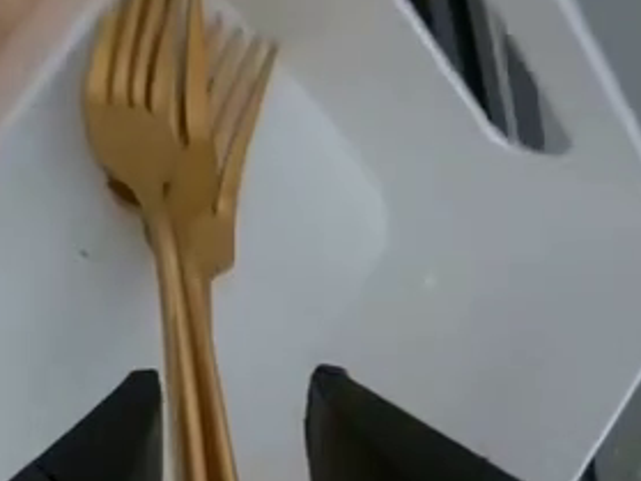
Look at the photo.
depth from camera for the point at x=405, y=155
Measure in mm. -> 200 mm
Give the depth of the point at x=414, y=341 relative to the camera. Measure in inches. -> 7.9 in
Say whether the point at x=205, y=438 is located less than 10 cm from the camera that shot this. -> no
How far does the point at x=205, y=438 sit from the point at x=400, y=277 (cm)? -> 8.5 cm
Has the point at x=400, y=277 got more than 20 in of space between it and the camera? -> no
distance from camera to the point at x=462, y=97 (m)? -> 0.167 m
